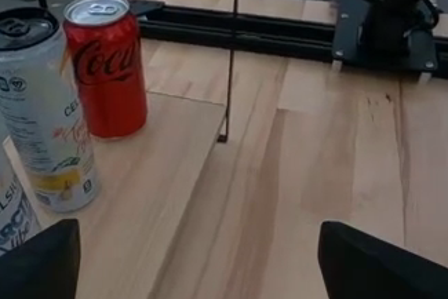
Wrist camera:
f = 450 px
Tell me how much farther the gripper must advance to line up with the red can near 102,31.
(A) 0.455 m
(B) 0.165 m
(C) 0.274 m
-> C
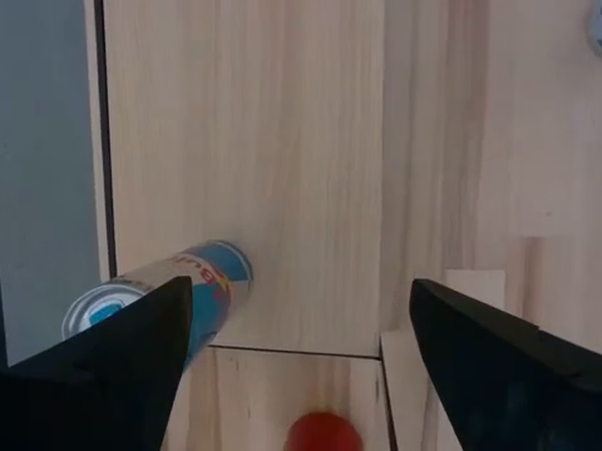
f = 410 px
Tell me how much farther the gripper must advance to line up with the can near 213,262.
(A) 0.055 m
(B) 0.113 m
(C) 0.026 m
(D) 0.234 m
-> B
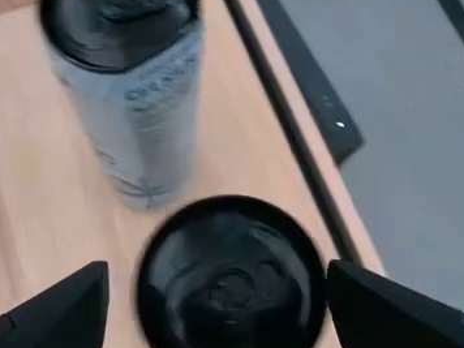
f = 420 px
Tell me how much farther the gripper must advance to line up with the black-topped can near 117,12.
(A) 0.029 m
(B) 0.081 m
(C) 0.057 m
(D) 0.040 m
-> C
